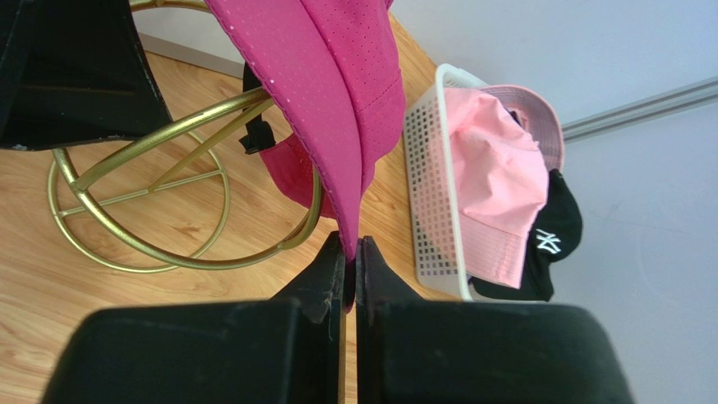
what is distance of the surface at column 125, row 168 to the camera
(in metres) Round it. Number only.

0.31

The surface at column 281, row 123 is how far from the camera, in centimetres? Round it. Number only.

44

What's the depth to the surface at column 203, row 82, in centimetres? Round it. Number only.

38

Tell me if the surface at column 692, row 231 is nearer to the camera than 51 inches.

Yep

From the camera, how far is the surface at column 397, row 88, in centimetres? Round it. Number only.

14

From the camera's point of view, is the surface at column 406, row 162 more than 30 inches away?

Nope

